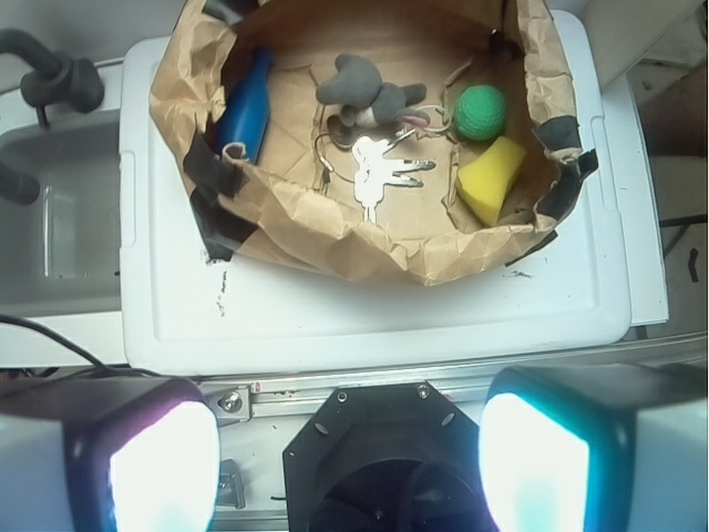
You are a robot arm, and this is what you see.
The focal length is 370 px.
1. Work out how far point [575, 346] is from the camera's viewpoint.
The depth is 30.3 centimetres.
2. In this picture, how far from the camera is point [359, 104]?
28.4 centimetres, roughly.
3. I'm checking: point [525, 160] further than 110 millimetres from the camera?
Yep
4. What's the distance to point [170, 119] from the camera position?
Approximately 20.7 centimetres.
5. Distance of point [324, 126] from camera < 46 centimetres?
Yep
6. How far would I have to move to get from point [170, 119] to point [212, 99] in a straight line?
About 2.9 centimetres apart.
